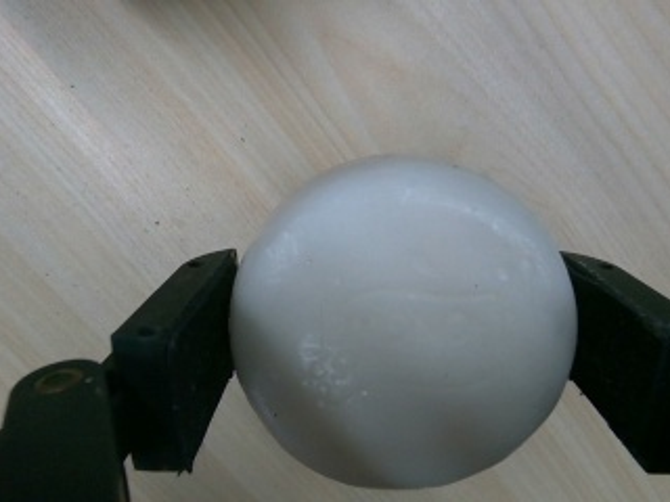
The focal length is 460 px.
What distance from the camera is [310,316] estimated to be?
74mm

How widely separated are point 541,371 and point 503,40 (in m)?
0.128

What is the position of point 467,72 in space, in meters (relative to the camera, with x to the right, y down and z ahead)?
(0.047, -0.064, 0.159)

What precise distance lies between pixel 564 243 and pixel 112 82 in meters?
0.174

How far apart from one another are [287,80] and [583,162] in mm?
111

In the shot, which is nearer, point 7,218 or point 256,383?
point 256,383

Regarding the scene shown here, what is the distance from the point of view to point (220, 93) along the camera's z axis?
6.33 inches

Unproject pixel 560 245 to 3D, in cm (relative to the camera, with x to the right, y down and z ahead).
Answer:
(8.6, -0.2, 16.9)

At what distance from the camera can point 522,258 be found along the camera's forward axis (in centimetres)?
7.3

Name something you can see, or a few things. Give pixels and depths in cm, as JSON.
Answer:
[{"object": "soap", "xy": [405, 318], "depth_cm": 7.2}]

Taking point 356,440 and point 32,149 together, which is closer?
point 356,440

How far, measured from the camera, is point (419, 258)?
72mm

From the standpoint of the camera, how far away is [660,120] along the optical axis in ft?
0.528

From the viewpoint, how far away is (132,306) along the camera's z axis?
0.565ft

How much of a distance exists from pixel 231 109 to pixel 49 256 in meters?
0.086

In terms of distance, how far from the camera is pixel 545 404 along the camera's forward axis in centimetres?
7.7

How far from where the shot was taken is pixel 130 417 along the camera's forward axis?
2.73 inches
